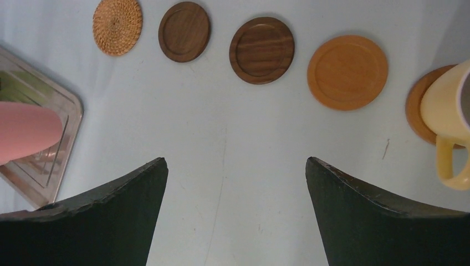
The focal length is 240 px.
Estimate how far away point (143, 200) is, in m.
0.113
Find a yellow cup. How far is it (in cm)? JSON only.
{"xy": [446, 105], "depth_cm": 18.5}
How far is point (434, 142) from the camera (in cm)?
25.9
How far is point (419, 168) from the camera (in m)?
0.270
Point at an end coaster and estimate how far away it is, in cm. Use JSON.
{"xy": [417, 108], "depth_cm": 26.2}
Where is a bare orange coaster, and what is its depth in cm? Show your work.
Location: (347, 72)
Opposite edges: (347, 35), (347, 110)
Apparent size = 110 - 35 = 75 px
Physical size: about 9.0 cm
Depth = focal length * physical size / apparent size = 240 * 9.0 / 75 = 28.8 cm
